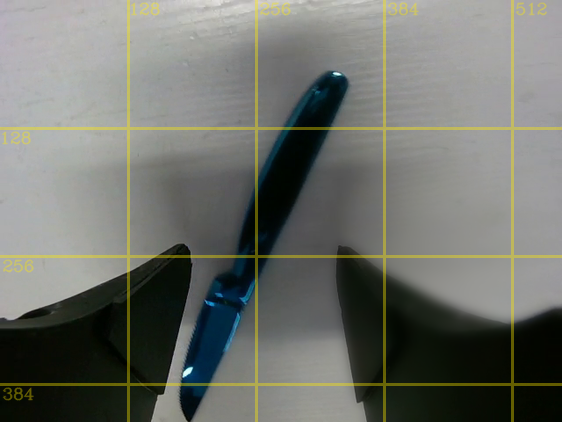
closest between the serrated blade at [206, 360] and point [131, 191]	Point [131, 191].
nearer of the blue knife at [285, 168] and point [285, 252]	The blue knife at [285, 168].
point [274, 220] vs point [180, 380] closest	Point [274, 220].
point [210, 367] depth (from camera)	7.4 inches.
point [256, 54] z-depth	4.5 inches.
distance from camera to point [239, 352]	7.3 inches.
